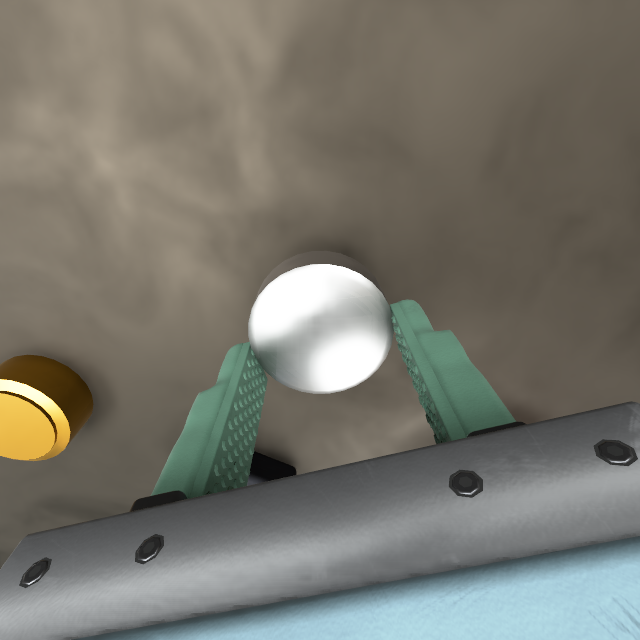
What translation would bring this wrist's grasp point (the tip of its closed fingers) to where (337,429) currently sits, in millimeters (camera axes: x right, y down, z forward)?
(8, 54, 67)

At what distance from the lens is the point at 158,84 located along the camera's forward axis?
5.70 inches

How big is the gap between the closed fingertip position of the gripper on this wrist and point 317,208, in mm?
60

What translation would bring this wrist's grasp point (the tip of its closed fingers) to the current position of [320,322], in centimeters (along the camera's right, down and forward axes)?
(-0.2, -0.9, -1.2)

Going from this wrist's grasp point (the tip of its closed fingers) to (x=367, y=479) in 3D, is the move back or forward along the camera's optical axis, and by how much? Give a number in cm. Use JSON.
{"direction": "back", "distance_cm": 9.2}

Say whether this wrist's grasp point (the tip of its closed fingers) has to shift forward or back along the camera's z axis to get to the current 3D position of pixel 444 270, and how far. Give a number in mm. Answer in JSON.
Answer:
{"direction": "forward", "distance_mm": 26}

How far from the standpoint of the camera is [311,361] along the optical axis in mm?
148

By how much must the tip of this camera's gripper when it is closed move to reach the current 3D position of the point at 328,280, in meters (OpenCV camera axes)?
(0.001, -0.024, -0.019)

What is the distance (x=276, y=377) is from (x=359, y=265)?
5.6 centimetres

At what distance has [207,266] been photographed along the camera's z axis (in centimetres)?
17.6

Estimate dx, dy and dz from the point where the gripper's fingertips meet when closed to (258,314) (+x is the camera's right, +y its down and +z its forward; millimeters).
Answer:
(-25, -12, -13)

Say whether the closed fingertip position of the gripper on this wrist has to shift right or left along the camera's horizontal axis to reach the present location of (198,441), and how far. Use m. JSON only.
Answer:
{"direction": "left", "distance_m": 0.035}

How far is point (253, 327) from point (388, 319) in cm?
5.1

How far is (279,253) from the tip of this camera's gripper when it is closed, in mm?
50

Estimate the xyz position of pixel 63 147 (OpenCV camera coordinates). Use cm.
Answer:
(-10.5, -7.0, 15.4)

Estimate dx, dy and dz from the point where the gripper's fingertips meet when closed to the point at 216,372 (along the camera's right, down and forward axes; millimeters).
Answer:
(-58, 19, 49)

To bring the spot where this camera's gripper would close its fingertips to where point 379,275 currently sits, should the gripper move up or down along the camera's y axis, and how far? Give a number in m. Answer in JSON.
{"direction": "up", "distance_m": 0.031}

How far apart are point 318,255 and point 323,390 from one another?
0.054 metres

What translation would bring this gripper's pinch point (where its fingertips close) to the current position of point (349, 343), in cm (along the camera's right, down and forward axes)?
(0.9, -0.1, -0.8)

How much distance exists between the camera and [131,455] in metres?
0.227
